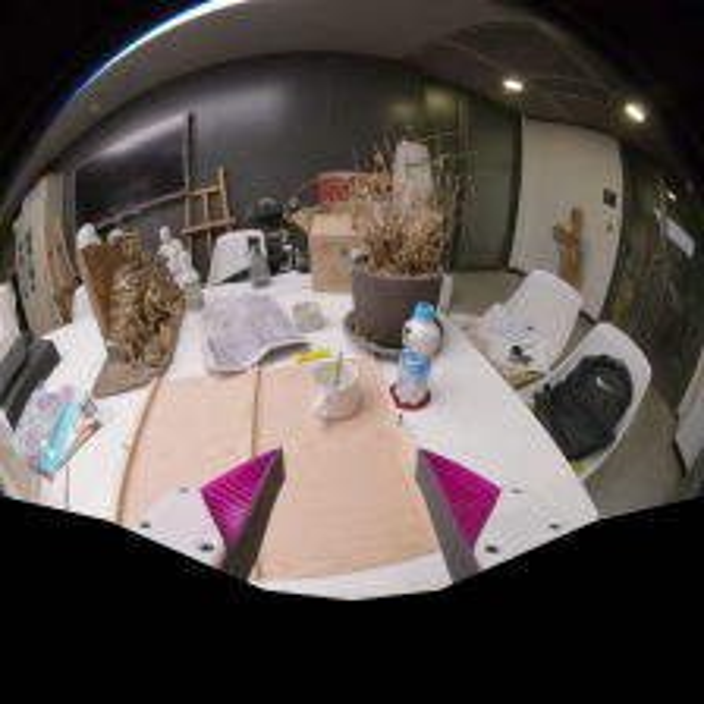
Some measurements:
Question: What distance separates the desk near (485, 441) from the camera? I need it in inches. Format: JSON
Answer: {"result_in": 18.1}

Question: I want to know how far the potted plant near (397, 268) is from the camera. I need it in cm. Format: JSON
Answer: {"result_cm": 60.7}

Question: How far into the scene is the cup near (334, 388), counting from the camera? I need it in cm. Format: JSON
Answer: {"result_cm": 50.8}

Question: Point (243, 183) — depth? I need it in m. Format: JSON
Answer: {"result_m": 1.979}

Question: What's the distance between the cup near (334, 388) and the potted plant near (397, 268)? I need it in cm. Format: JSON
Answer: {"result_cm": 30.8}

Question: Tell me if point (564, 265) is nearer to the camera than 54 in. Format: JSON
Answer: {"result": false}

